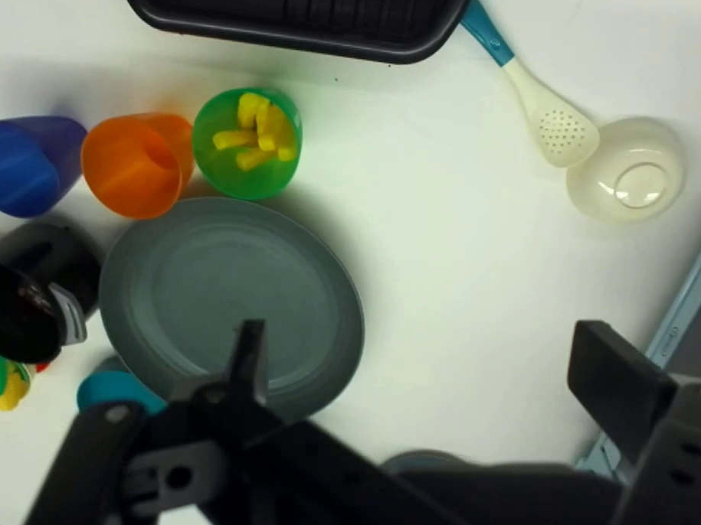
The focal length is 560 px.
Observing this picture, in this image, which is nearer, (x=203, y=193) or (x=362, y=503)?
(x=362, y=503)

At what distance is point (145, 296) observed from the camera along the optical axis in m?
0.544

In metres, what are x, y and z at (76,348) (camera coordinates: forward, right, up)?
(0.595, -0.300, -0.095)

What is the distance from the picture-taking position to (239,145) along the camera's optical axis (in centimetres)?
41.8

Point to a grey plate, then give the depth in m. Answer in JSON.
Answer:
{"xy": [234, 296], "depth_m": 0.541}

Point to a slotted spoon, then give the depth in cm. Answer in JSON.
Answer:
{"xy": [562, 133], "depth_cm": 42.4}

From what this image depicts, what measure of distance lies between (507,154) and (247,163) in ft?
0.652

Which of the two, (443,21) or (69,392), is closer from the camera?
(443,21)

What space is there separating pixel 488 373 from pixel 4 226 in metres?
0.488

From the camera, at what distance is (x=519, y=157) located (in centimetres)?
44.3

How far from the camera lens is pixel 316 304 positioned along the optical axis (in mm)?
532

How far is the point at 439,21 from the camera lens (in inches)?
15.16

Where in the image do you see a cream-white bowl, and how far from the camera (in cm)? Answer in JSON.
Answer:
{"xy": [627, 171], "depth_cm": 43.8}

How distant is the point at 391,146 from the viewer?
449mm

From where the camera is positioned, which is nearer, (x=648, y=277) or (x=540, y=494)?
(x=540, y=494)

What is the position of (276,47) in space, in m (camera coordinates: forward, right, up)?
(0.410, -0.055, 0.157)

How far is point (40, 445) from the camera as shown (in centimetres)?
67.9

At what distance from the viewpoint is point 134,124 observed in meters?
0.405

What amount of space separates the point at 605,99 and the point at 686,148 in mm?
71

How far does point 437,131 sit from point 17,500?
2.432 ft
